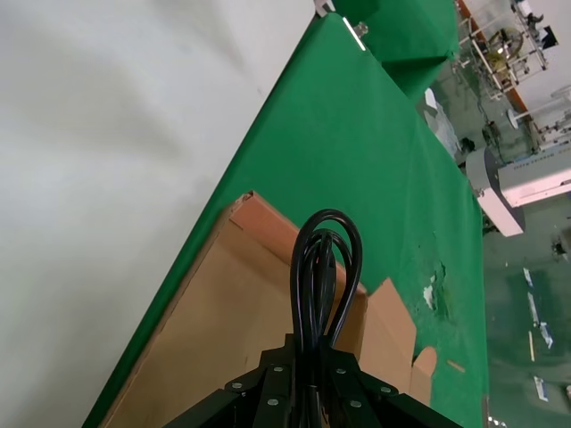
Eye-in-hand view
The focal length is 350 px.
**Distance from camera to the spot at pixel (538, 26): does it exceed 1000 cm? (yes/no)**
No.

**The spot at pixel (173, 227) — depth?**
~31.0 cm.

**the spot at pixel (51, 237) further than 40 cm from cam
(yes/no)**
No.

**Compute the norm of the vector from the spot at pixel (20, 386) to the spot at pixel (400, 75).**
~131.8 cm.

